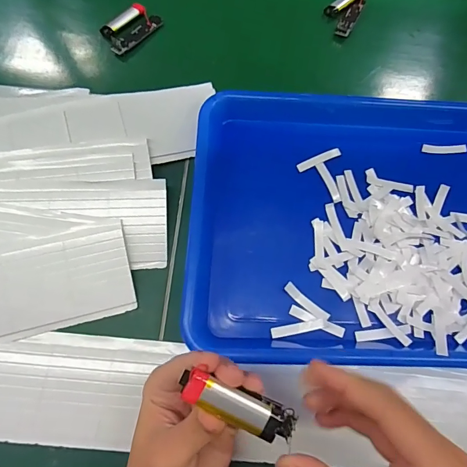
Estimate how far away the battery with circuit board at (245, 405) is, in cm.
20.8
